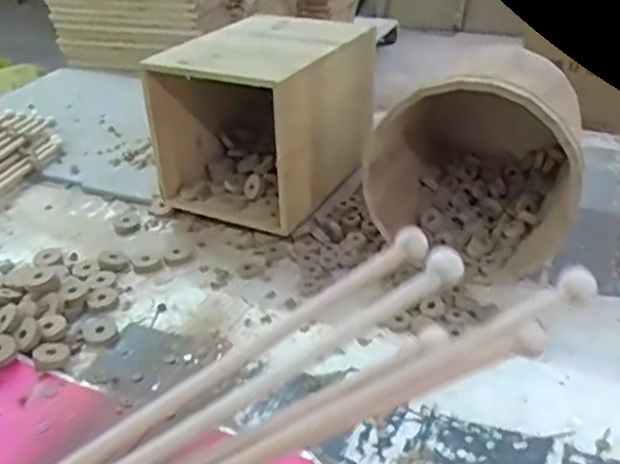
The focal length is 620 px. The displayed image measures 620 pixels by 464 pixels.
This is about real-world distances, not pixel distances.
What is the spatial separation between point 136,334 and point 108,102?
0.56 meters

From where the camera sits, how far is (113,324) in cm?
67.5

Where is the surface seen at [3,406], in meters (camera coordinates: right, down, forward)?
(-0.288, 0.164, 0.583)

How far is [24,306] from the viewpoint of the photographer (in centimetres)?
67.6

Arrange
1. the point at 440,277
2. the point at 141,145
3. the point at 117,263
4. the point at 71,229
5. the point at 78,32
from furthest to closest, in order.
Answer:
the point at 78,32 > the point at 141,145 > the point at 71,229 > the point at 117,263 > the point at 440,277

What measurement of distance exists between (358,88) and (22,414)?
0.56 metres

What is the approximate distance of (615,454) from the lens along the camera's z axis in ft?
1.68

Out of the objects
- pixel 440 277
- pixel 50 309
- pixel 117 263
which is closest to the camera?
pixel 440 277

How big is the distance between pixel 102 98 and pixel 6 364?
611 millimetres

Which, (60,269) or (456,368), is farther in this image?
(60,269)

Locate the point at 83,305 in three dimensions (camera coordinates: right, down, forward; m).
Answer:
(-0.253, 0.082, 0.694)

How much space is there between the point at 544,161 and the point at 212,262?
432 mm

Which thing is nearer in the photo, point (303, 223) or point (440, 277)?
point (440, 277)

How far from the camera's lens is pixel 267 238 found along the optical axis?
2.607ft

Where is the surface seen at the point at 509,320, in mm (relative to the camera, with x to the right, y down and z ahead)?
(108, 48, 335)

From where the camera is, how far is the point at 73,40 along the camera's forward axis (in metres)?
1.32

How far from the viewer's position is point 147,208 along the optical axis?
0.85 m

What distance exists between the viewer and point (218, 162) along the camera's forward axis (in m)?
0.86

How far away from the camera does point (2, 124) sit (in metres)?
1.02

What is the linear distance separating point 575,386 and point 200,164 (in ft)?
1.78

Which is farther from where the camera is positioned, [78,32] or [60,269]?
[78,32]

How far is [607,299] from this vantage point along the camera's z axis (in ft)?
2.17

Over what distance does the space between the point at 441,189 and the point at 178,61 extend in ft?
1.19
